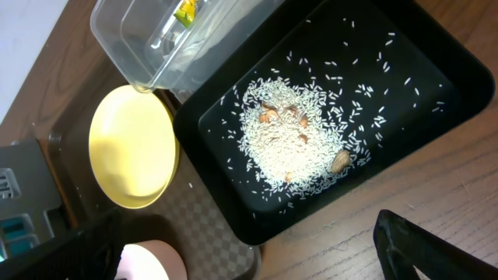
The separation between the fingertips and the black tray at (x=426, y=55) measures 247 mm.
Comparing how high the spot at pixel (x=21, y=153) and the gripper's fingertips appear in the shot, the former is higher.
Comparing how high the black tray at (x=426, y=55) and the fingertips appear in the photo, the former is higher.
